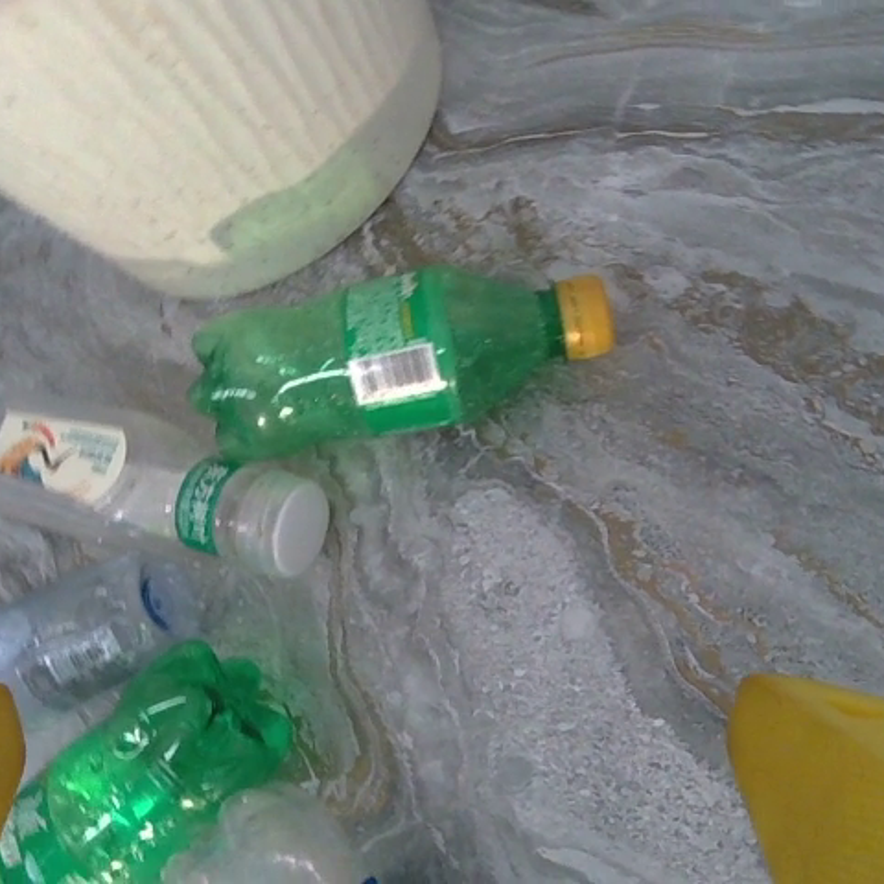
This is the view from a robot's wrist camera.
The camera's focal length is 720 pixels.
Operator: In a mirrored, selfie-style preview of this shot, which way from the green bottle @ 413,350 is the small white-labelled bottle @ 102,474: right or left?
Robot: Right
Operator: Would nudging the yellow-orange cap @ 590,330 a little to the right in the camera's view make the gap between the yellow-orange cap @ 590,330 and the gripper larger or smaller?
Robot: Larger
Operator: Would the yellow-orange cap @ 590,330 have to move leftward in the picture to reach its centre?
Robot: Yes
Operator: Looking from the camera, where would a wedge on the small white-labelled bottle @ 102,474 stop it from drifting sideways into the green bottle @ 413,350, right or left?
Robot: Right
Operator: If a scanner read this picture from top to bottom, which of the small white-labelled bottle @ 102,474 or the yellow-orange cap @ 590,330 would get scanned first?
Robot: The yellow-orange cap
